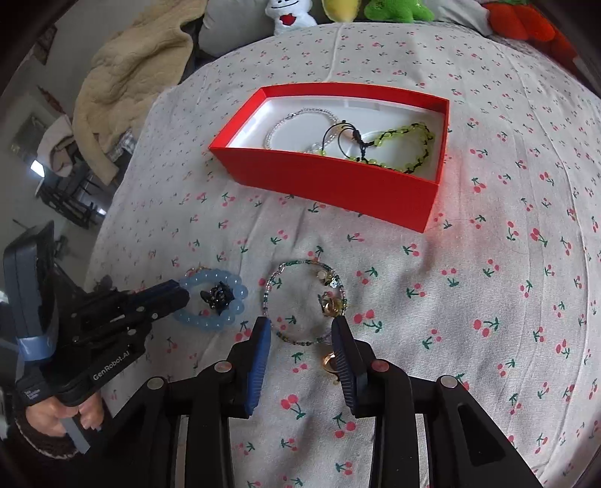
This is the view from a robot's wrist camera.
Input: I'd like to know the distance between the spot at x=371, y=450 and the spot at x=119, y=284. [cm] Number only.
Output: 34.1
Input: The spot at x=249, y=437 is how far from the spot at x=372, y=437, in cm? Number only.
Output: 8.2
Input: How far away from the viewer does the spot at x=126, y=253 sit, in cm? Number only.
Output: 26.6
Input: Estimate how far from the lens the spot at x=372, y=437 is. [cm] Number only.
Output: 10.2
